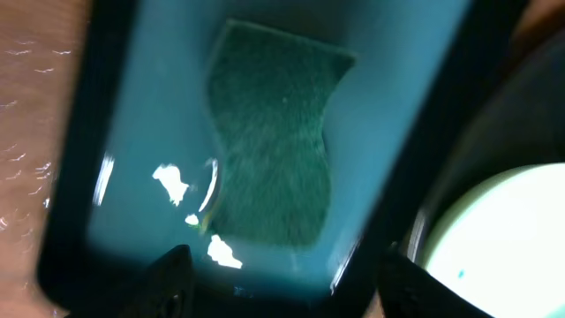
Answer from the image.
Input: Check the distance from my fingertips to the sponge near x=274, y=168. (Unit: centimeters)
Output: 9.0 cm
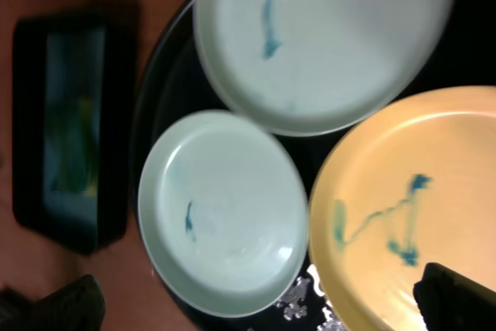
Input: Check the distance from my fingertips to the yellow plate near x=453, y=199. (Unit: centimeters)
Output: 17.6 cm
